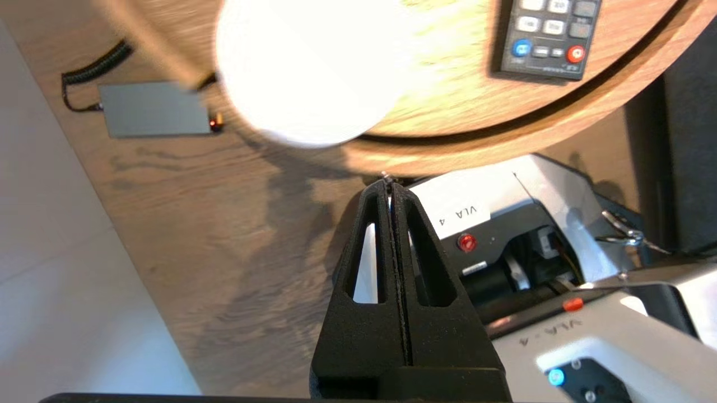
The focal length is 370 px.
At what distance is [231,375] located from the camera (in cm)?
96.0

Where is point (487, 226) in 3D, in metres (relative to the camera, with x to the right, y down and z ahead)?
(0.220, 0.036, 0.622)

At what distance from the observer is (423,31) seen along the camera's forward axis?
0.694 feet

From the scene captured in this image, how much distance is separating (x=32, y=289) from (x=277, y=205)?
1.546 feet

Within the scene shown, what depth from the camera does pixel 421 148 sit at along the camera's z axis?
228mm

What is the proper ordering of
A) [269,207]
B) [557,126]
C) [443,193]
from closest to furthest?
[557,126]
[443,193]
[269,207]

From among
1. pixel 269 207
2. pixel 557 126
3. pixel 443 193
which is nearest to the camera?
pixel 557 126

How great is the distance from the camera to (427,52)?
214 millimetres

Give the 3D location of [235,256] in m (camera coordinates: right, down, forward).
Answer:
(-0.299, 0.123, 0.893)

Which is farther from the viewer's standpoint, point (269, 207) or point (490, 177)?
point (269, 207)

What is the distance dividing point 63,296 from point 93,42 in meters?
0.507

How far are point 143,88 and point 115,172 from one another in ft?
0.732

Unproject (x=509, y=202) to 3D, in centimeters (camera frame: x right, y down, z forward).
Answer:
(25.6, -0.6, 61.8)

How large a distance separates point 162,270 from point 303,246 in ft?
1.174

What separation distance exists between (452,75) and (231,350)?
938 millimetres

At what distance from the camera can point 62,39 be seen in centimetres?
73.0

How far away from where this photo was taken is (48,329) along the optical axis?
2.160 ft

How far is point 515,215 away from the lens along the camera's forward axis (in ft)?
2.037

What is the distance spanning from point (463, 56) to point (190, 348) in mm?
997

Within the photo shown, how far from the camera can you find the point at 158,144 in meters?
0.834

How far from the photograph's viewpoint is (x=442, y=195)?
603 mm

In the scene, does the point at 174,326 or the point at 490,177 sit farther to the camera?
the point at 174,326

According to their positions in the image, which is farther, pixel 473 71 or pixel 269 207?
pixel 269 207
